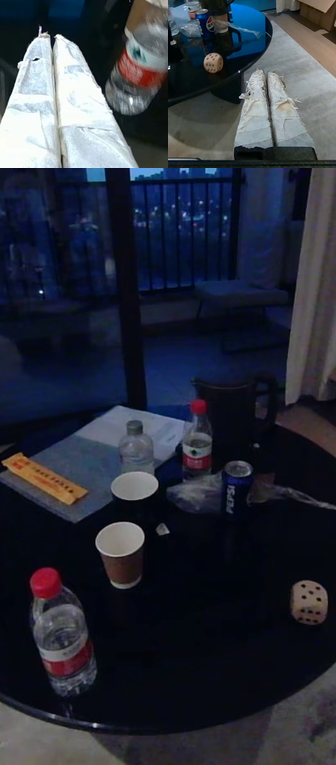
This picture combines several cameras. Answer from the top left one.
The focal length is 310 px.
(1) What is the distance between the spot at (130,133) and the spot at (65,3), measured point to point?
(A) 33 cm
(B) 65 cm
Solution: A
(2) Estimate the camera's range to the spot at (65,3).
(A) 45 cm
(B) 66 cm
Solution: B
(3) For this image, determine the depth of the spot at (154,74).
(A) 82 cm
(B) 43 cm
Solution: B
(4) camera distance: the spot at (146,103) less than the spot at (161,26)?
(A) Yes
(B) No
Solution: B
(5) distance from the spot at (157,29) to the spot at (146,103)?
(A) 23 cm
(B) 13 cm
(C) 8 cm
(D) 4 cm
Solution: B
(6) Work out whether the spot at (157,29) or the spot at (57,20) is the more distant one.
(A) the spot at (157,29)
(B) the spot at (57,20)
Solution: B
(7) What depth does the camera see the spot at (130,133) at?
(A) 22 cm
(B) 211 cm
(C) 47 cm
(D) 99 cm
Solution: C
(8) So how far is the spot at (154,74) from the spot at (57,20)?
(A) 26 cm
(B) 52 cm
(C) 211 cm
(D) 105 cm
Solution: A
